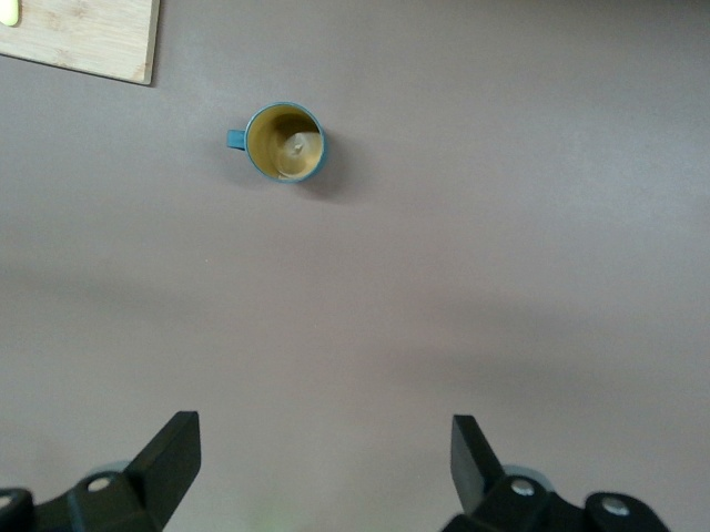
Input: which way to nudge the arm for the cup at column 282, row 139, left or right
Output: left
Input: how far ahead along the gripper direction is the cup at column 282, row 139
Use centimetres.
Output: 39.4
